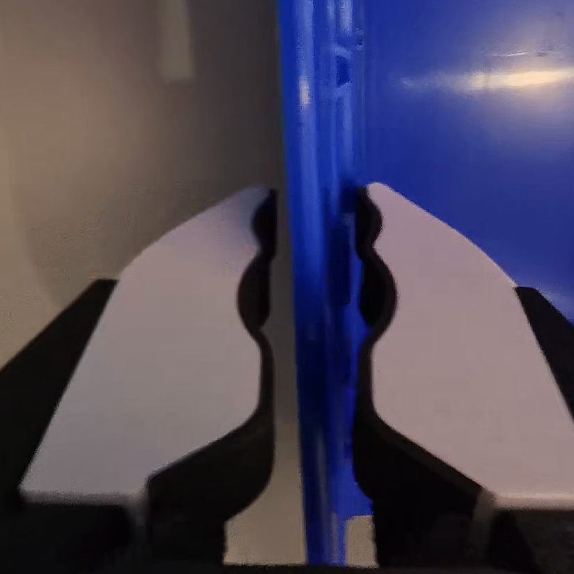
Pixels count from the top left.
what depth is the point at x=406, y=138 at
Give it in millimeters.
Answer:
178
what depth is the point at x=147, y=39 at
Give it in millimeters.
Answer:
169
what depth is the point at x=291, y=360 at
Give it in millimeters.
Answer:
226
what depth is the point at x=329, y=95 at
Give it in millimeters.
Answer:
102
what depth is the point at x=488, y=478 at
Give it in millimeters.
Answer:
67
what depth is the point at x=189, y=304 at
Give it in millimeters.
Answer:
92
